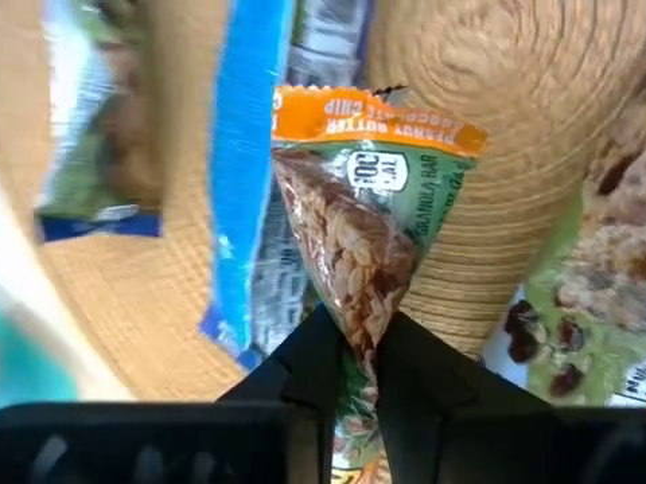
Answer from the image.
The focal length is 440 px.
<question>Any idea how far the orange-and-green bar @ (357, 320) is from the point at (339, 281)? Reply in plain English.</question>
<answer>Measured point to point, the orange-and-green bar @ (357, 320) and the point at (339, 281) are 0.8 centimetres apart.</answer>
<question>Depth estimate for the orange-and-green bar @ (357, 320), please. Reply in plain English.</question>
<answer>Along the camera's viewing axis, the orange-and-green bar @ (357, 320) is 8.2 centimetres out.</answer>
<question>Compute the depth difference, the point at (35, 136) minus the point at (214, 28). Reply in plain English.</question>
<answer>The front-to-back separation from the point at (214, 28) back to the point at (35, 136) is 4.0 centimetres.</answer>
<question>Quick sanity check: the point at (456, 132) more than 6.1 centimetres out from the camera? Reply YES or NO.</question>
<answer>YES</answer>
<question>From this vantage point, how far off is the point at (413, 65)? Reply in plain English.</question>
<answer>The point at (413, 65) lies at roughly 11.1 centimetres from the camera.</answer>
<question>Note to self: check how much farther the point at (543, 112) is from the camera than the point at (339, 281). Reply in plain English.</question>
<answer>Subtracting the depth of the point at (339, 281) from that of the point at (543, 112) gives 2.6 centimetres.</answer>
